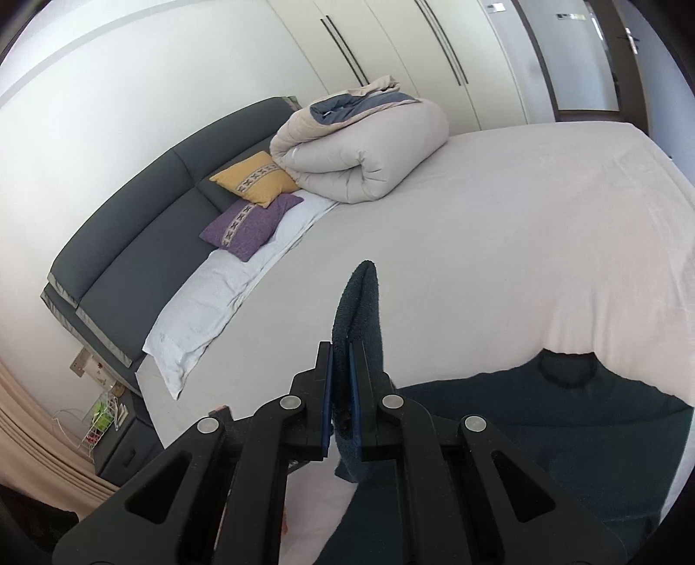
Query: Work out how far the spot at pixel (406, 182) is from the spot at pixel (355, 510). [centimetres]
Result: Around 114.3 cm.
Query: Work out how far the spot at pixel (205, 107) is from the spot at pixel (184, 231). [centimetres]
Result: Around 89.6 cm.
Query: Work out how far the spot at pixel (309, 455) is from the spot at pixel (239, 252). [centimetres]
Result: Around 120.1 cm.
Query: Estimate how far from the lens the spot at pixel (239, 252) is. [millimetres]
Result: Roughly 1160 mm.
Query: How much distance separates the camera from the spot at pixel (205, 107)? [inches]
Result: 52.5 in.
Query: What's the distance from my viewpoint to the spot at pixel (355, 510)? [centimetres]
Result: The depth is 30.4 cm.
